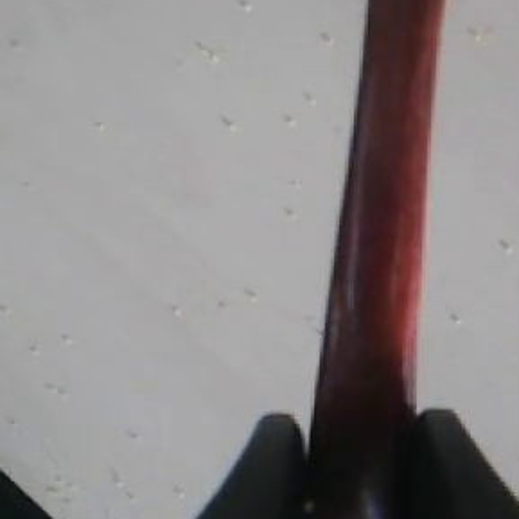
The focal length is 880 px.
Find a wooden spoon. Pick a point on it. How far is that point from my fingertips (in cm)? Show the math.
Where the fingertips would meet: pixel (351, 477), depth ≈ 12.0 cm
Wooden spoon: pixel (365, 392), depth ≈ 11.0 cm
Ahead = object depth - fingertip depth = 11.0 - 12.0 = -1.0 cm
Right of the fingertips ≈ 0.2 cm
Down from the fingertips ≈ -1.3 cm
Straight-line distance = √(ahead² + right² + down²) = √((-1.0)² + 0.2² + (-1.3)²) = 1.7 cm
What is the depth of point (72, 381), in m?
0.282
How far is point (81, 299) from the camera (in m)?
0.271
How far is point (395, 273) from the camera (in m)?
0.110
